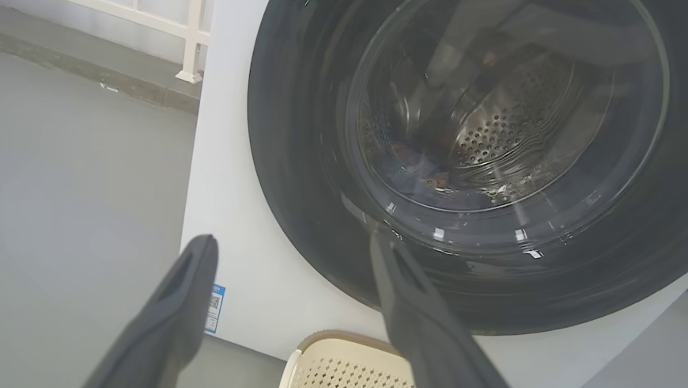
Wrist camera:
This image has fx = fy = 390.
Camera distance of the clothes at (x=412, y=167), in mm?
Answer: 458 millimeters
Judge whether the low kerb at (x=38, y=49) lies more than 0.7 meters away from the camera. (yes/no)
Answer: yes
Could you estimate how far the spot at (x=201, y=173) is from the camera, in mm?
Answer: 452 millimeters
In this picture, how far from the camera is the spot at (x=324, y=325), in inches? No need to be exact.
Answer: 22 inches
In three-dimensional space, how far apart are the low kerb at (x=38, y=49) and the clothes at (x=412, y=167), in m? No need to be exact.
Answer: 1.42 meters
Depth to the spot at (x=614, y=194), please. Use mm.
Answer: 417 millimeters
